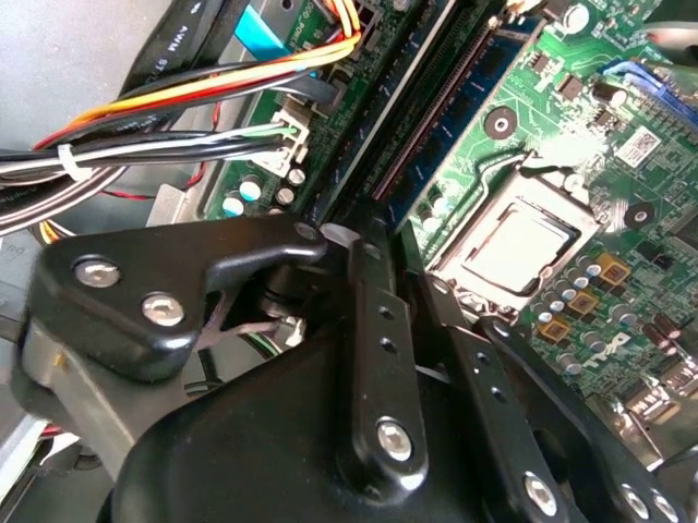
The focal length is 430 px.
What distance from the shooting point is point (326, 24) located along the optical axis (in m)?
0.138

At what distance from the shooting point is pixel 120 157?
0.107 meters

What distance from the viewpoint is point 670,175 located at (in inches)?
6.62

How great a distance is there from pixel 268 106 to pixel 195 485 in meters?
0.125

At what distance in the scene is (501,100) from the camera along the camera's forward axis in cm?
15.3

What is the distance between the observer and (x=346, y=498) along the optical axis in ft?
0.201

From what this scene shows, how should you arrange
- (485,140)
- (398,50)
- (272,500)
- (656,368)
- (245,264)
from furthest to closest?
(656,368) > (485,140) > (398,50) > (245,264) > (272,500)

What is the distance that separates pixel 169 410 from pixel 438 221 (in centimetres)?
13.2

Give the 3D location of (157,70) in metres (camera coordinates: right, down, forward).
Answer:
(-0.044, -0.044, 0.100)

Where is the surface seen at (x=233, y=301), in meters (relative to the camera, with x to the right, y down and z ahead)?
(-0.028, 0.011, 0.107)

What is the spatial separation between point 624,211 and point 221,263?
0.165m

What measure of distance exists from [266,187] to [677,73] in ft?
0.437

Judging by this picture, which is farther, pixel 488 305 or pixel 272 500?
pixel 488 305

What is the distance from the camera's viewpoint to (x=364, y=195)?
0.165m

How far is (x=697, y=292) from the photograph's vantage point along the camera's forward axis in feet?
0.649

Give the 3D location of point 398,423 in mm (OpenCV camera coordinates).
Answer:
(8, 27, 69)

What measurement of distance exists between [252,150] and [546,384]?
10.0 cm

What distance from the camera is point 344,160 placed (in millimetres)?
150

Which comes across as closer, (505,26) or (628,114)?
(505,26)

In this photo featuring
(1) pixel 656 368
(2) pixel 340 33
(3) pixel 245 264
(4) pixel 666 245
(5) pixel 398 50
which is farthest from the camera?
(1) pixel 656 368

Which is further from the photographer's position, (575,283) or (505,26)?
(575,283)

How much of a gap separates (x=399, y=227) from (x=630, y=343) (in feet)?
0.483

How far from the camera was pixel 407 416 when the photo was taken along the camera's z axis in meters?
0.071
